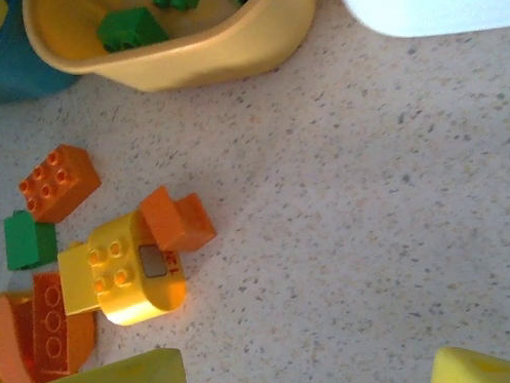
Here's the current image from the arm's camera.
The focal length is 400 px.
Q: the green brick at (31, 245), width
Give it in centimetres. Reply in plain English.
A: Somewhere near 3.6 cm.
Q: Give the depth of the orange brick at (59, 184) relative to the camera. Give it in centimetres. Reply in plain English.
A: 26.5 cm from the camera.
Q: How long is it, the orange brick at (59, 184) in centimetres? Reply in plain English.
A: About 5.3 cm, I think.
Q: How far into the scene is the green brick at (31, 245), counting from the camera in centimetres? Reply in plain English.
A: Roughly 27.6 cm from the viewpoint.
